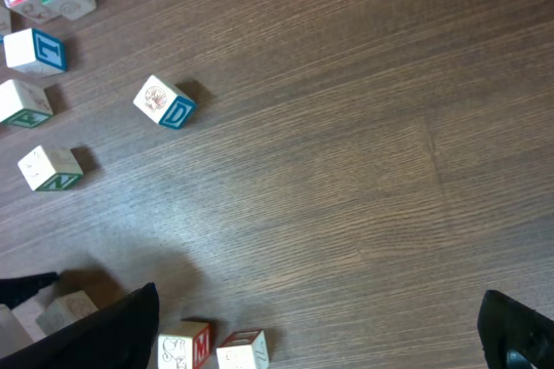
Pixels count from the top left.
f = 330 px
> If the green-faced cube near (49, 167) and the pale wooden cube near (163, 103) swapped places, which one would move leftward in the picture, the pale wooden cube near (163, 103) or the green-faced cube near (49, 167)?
The pale wooden cube
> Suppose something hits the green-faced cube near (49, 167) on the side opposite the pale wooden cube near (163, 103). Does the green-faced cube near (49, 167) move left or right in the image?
Right
